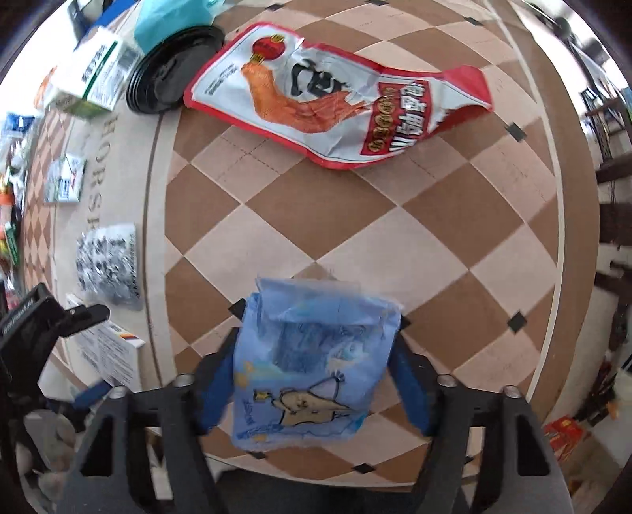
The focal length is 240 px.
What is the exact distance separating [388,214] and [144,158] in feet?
0.60

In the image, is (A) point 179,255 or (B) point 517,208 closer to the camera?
(B) point 517,208

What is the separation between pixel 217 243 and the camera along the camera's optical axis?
0.14 meters

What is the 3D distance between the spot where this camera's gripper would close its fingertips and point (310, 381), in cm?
3.3

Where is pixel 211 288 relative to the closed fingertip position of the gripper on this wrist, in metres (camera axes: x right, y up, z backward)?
(-0.065, 0.025, -0.013)

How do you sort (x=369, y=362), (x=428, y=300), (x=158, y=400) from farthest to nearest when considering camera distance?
(x=428, y=300)
(x=369, y=362)
(x=158, y=400)

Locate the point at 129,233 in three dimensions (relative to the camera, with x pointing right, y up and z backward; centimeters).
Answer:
(-14.6, 2.9, -15.1)

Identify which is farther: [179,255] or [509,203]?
[179,255]

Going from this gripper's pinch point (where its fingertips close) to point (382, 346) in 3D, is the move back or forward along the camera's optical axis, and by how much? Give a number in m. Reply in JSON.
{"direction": "back", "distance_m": 0.030}

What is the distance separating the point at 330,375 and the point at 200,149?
0.15 meters

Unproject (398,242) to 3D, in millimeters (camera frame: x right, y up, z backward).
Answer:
(43, 14, -123)

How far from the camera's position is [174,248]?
0.14 meters

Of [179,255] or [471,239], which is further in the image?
[179,255]

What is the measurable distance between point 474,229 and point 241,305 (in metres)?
0.14

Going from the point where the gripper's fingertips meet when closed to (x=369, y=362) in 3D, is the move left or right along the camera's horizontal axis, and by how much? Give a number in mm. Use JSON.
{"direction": "right", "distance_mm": 22}

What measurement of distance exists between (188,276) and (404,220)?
0.13m

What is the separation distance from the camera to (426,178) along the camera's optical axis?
0.383 feet

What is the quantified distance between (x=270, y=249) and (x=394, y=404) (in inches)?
4.87

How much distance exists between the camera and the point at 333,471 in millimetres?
149

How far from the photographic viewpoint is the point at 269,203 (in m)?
0.13

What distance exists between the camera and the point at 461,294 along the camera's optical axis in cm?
12.0

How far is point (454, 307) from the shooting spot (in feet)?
0.40

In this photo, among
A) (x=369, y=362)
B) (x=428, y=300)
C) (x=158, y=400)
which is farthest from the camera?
(x=428, y=300)

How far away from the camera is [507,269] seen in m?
0.11

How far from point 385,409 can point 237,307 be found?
0.12 m

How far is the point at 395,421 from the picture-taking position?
137 millimetres

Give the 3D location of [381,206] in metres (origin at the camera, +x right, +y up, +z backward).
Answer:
(0.035, 0.033, -0.122)
